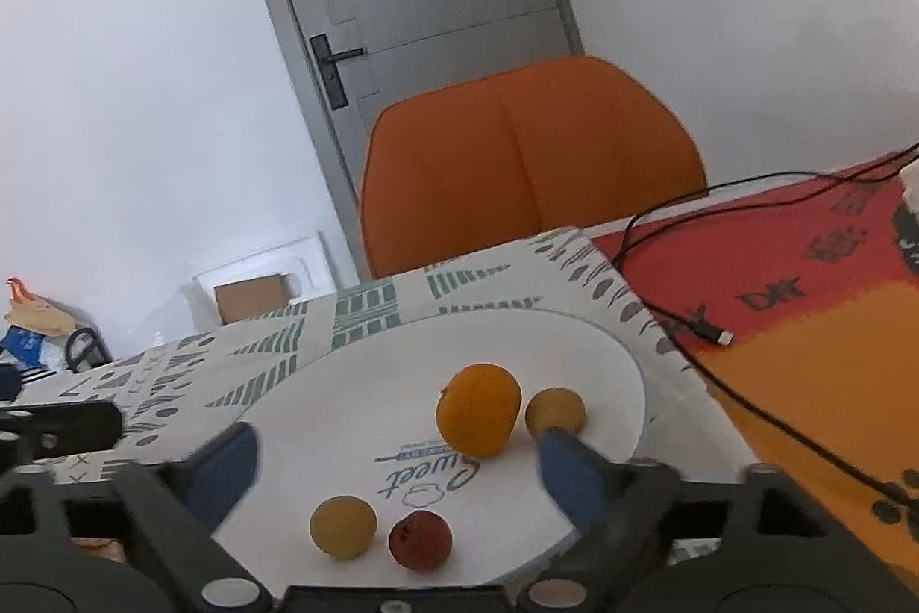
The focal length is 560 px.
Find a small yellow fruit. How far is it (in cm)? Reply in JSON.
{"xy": [556, 411], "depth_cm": 22.9}
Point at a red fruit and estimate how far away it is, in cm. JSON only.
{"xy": [419, 542], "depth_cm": 19.0}
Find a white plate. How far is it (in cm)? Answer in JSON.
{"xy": [604, 343], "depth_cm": 24.8}
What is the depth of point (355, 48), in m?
1.54
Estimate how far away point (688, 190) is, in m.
0.65
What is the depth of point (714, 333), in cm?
28.2
